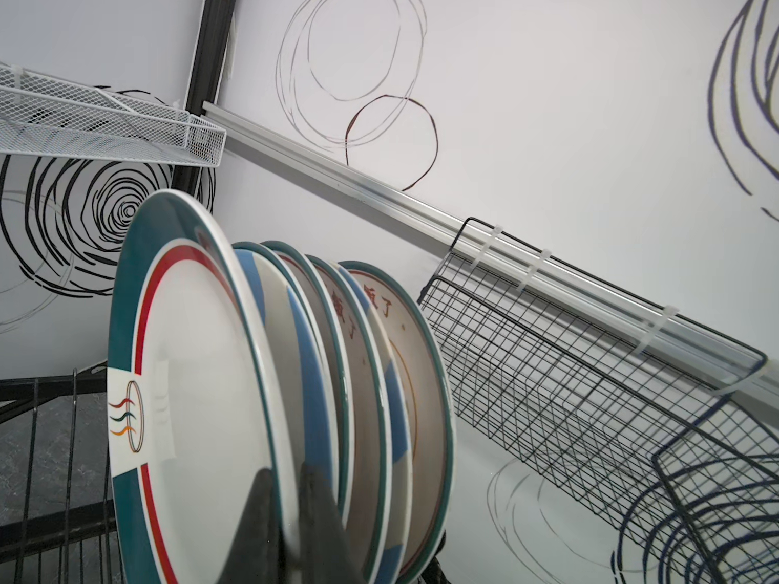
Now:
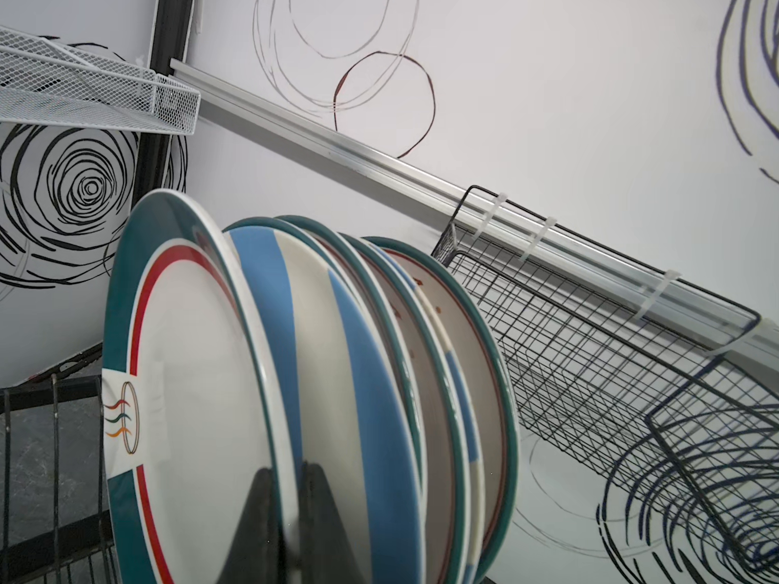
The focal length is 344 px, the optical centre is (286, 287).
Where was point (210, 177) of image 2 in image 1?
[234, 205]
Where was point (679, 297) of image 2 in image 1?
[681, 333]
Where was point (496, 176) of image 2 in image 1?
[495, 208]
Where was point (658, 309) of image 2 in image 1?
[658, 345]
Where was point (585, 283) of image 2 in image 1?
[583, 315]
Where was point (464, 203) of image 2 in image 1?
[462, 233]
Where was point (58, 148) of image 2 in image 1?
[104, 176]
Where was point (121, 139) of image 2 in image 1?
[158, 170]
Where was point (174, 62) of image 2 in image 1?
[206, 104]
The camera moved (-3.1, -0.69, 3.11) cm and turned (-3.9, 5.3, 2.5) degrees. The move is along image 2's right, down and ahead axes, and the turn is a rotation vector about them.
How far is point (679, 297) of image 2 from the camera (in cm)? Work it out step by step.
In image 1: (681, 333)
Lens distortion: small
With the camera's turn undone = (681, 333) rotated by (3.9, -5.3, -2.5) degrees = (613, 291)
Parallax in x = 613 − 679 = -66 px
Pixels from centre = 613 − 286 = 327 px
Depth = (focal length × move right − pixels from centre × move ahead) ÷ parallax = (344 × (-3.1) − 327 × 3.11) ÷ (-66) = (-1066.4 − 1016.97) ÷ (-66) = -2083.37 ÷ (-66) = 31.6 cm
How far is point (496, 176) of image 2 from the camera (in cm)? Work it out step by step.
In image 1: (495, 208)
Lens distortion: small
With the camera's turn undone = (495, 208) rotated by (3.9, -5.3, -2.5) degrees = (453, 179)
Parallax in x = 453 − 496 = -43 px
Pixels from centre = 453 − 286 = 167 px
Depth = (focal length × move right − pixels from centre × move ahead) ÷ parallax = (344 × (-3.1) − 167 × 3.11) ÷ (-43) = (-1066.4 − 519.37) ÷ (-43) = -1585.77 ÷ (-43) = 36.9 cm
